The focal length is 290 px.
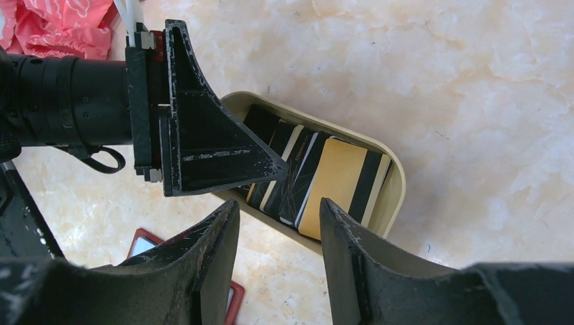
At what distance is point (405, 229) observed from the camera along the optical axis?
0.820 feet

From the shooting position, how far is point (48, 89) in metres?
0.161

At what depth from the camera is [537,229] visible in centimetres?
21.7

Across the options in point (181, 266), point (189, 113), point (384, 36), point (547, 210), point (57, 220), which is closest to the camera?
point (181, 266)

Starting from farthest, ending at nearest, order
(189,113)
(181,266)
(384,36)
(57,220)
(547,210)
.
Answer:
(57,220), (384,36), (547,210), (189,113), (181,266)

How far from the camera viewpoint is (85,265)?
38.8 cm

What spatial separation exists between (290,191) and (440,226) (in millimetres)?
129

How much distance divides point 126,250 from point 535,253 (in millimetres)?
416

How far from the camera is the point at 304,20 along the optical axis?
0.978 ft

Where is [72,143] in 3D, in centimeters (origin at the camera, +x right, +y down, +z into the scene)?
(-13.4, -1.3, 18.0)

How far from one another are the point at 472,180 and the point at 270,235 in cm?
18.7

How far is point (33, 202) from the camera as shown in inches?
17.26

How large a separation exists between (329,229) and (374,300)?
0.178 feet

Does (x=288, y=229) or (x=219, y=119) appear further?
(x=288, y=229)

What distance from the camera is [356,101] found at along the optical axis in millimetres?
273

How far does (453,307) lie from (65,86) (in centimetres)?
20.5

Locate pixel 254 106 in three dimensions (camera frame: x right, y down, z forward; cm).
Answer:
(-3.2, -5.7, 29.0)

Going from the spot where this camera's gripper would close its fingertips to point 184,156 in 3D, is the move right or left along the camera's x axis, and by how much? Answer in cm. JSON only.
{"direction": "left", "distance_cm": 5.8}

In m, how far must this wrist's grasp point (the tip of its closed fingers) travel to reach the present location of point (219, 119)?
0.069

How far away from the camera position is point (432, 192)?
0.245 metres

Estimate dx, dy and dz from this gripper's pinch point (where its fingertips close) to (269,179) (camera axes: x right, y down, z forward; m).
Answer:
(-0.009, -0.009, 0.063)

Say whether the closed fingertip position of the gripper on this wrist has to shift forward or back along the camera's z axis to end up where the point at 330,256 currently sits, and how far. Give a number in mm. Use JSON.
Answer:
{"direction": "back", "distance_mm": 34}

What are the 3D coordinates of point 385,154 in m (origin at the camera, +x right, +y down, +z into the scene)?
(0.079, -0.008, 0.237)

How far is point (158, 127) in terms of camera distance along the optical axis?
17.3 centimetres

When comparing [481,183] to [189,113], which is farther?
[481,183]

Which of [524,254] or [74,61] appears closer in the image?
[74,61]

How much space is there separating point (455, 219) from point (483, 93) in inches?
4.14
